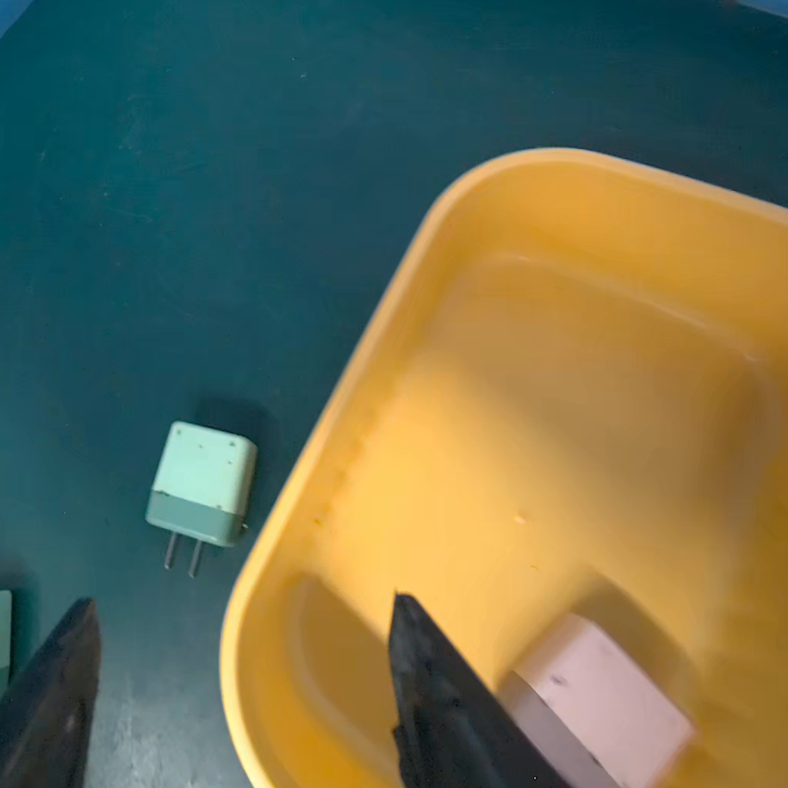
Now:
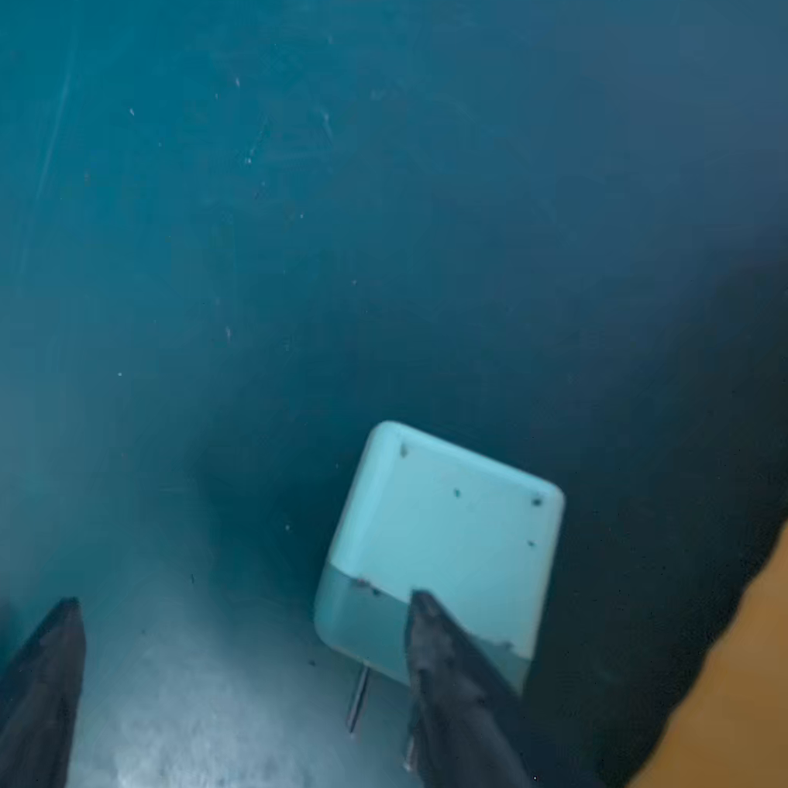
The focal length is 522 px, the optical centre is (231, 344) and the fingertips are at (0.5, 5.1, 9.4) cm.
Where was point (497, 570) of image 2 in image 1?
[215, 476]
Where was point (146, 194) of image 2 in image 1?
[74, 330]
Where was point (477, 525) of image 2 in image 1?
[208, 459]
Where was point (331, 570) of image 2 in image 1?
[152, 491]
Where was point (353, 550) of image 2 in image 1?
[160, 480]
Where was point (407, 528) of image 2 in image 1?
[180, 465]
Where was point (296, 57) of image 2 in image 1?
[145, 248]
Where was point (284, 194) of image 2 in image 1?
[142, 320]
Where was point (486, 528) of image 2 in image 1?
[211, 459]
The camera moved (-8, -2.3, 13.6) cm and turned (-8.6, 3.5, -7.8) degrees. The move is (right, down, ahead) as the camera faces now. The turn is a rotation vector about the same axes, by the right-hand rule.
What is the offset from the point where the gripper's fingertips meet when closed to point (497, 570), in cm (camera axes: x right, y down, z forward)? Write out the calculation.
Match in image 1: (215, 476)
Lens distortion: small
Without the rotation = (215, 476) rotated by (8.6, -3.5, 7.8) degrees = (172, 390)
Parallax in x = 172 - 497 = -325 px
Pixels from centre = 172 - 231 = -59 px
Depth = (focal length × move right - pixels from centre × move ahead) / parallax = (522 × (-8) - (-59) × 13.6) / (-325) = (-4176 - (-802.4)) / (-325) = -3373.6 / (-325) = 10.4 cm
Right of the camera ≈ 5.3 cm
Down from the camera ≈ 4.2 cm
Offset = (right, down, depth) - fingertips = (5.3, 4.2, 10.4) - (0.5, 5.1, 9.4) = (4.8, -0.9, 1.0) cm
Would closing now pinch that exact spot? maybe
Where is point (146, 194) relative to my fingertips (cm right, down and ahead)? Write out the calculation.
Match in image 1: (74, 330)
Lens distortion: small
Without the rotation = (74, 330) rotated by (8.6, -3.5, 7.8) degrees = (44, 225)
Parallax in x = 44 - 146 = -102 px
Pixels from centre = 44 - 231 = -187 px
Depth = (focal length × move right - pixels from centre × move ahead) / parallax = (522 × (-8) - (-187) × 13.6) / (-102) = (-4176 - (-2543.2)) / (-102) = -1632.8 / (-102) = 16.0 cm
Right of the camera ≈ -2.6 cm
Down from the camera ≈ -4.3 cm
Offset = (right, down, depth) - fingertips = (-2.6, -4.3, 16.0) - (0.5, 5.1, 9.4) = (-3.1, -9.4, 6.6) cm
Would closing now pinch that exact spot? no
